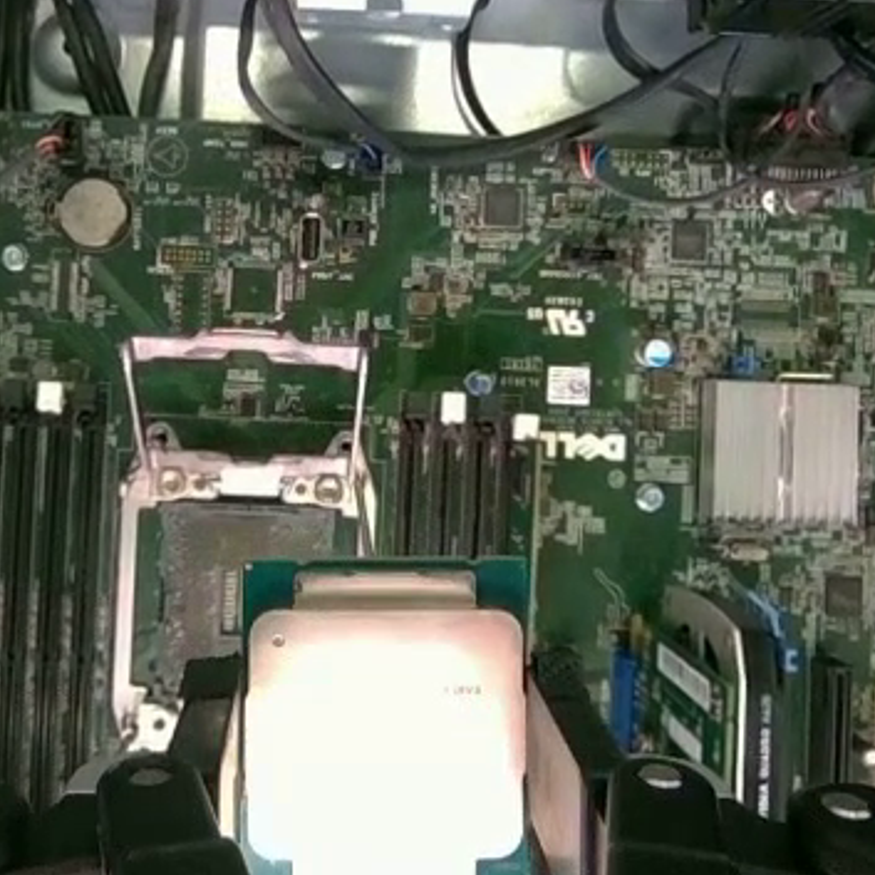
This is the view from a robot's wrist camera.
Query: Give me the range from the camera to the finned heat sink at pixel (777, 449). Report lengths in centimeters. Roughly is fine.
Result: 29
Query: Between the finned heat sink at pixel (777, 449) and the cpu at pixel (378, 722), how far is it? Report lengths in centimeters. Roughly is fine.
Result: 19
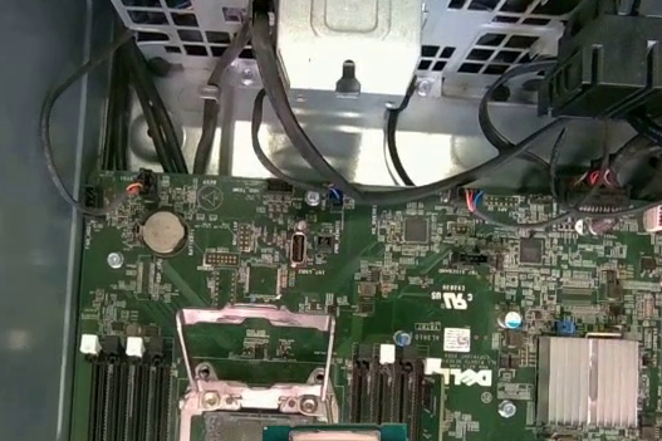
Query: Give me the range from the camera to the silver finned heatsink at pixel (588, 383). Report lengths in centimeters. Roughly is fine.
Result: 23
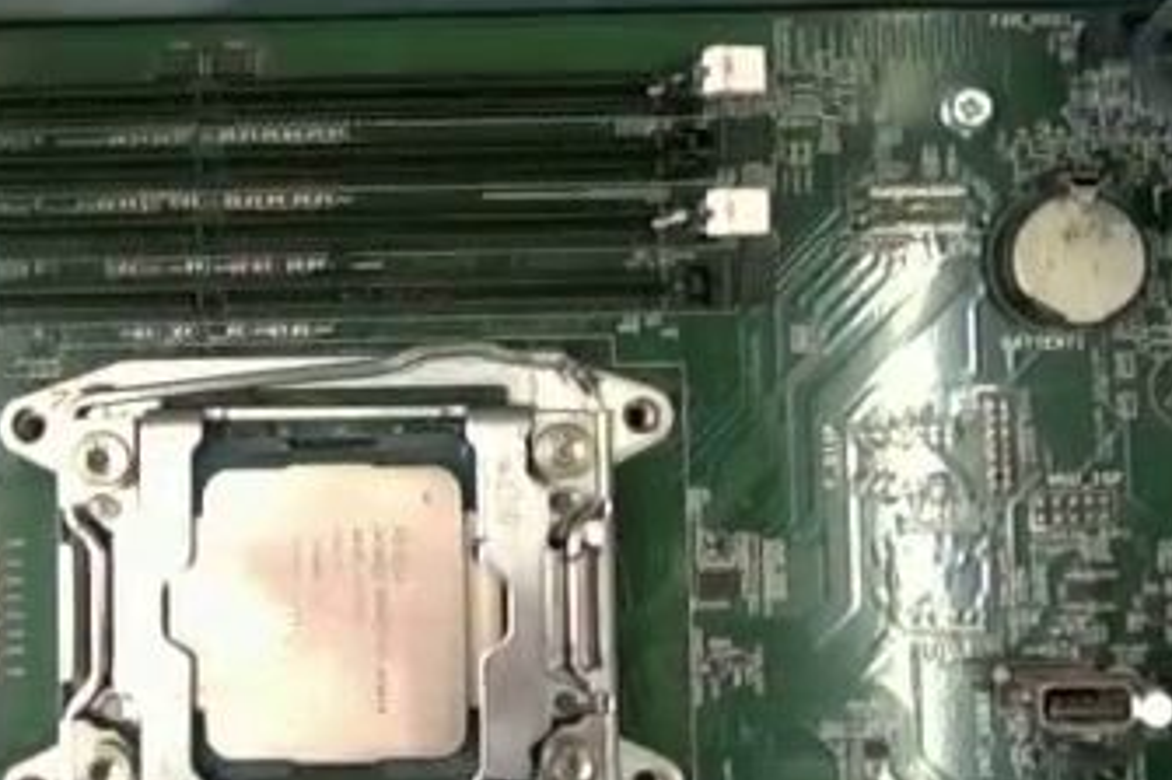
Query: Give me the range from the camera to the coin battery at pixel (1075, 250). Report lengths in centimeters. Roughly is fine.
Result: 21
